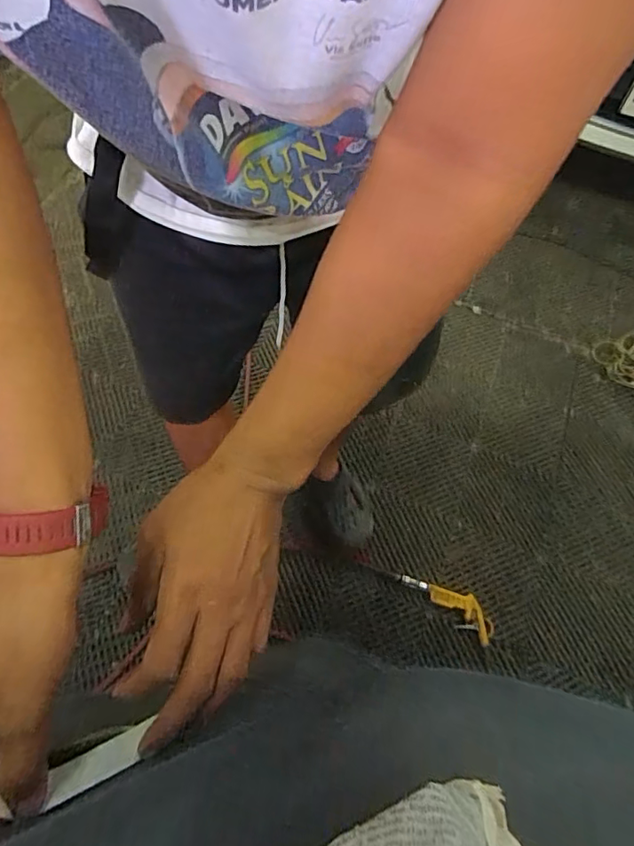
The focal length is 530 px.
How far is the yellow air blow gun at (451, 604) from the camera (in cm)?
112.9
